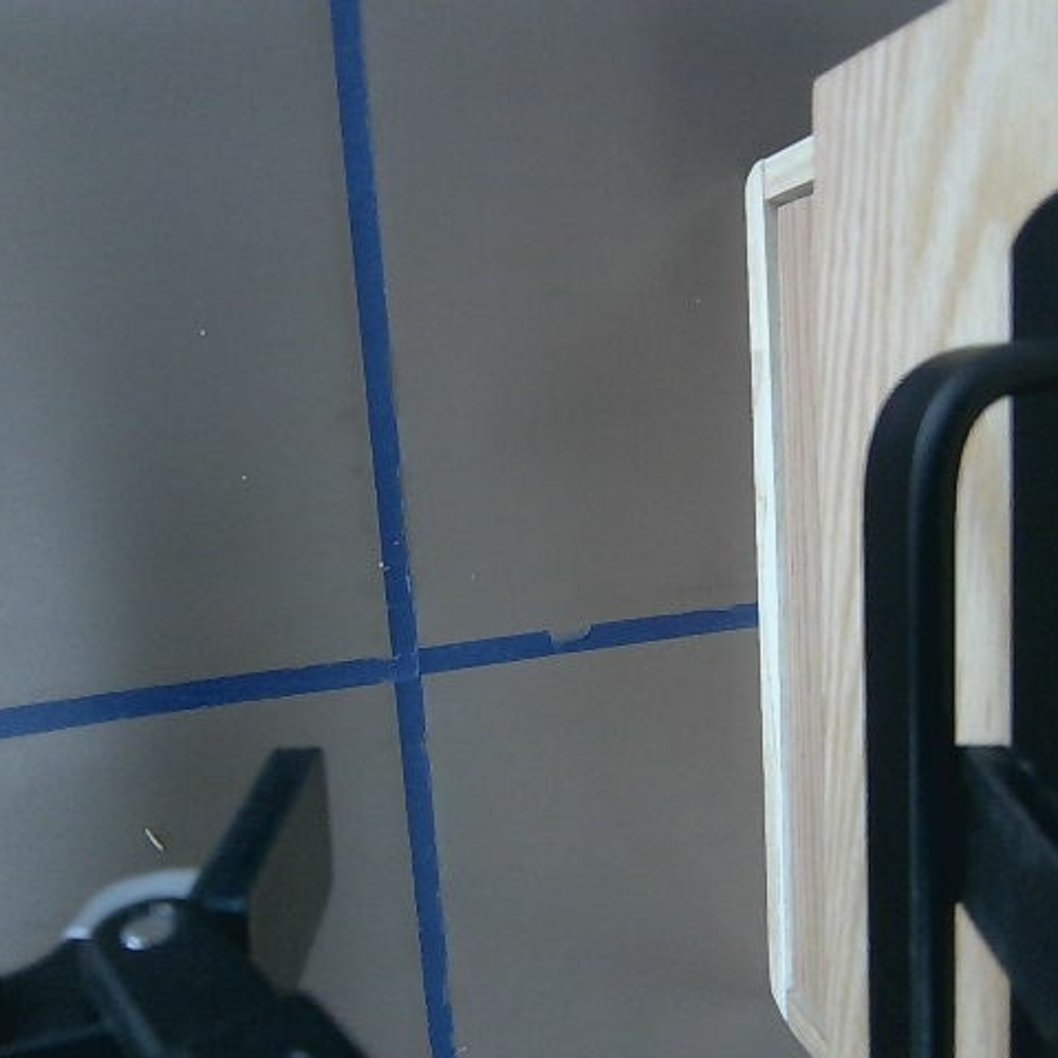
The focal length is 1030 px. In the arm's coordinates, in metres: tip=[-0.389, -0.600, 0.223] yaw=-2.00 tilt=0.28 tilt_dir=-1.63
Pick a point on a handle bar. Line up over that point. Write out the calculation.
Handle bar: at (918, 662)
Spot straight below the gripper: (451, 577)
Error right in the image ≈ 0.030 m
Error up in the image ≈ 0.023 m (as if seen from straight overhead; perspective puts the point's pixel below the landing spot)
Image right, in the arm's axes = (cos(yaw), sin(yaw)) = (cos(-2.00), sin(-2.00)) = (-0.416, -0.909)
Image up, in the arm's axes = (-sin(yaw), cos(yaw)) = (0.909, -0.416)
Move = error right · image right + error up · image up = 0.030 · (-0.416, -0.909) + 0.023 · (0.909, -0.416) = (0.008, -0.037) m
Target = tip + move = (-0.389, -0.600) + (0.008, -0.037) = (-0.381, -0.637) m
Distance to move = √(0.008² + (-0.037)²) = 0.038 m
Lined up to begin with (within 0.02 m)? 0.038 ≥ 0.02, so no
